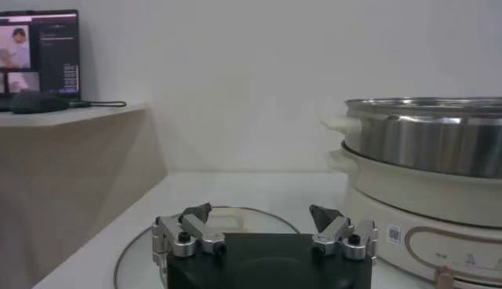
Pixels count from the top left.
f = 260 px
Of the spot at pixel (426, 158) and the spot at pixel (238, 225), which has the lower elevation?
spot at pixel (238, 225)
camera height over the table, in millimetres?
258
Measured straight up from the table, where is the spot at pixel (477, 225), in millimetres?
96
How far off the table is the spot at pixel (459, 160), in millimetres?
172
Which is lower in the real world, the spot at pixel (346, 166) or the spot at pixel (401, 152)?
spot at pixel (346, 166)
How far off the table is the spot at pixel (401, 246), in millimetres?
44
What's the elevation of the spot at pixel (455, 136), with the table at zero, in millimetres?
197
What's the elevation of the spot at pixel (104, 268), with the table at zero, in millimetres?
0
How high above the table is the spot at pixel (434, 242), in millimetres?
65
